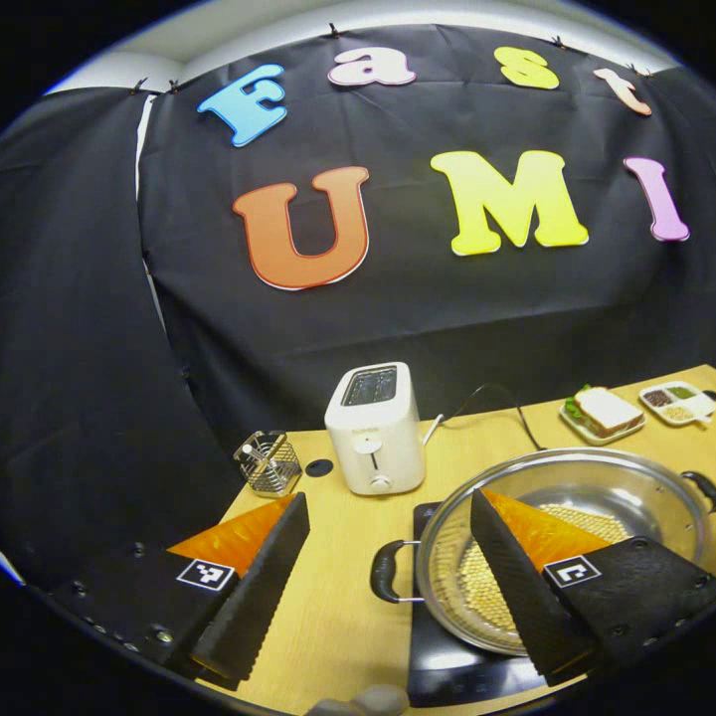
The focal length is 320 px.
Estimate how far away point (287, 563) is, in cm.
10.0
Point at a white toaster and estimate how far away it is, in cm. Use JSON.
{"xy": [372, 411], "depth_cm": 40.4}
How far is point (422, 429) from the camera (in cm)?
60.4
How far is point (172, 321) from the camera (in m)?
0.626
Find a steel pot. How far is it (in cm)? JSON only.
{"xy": [536, 480], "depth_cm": 29.2}
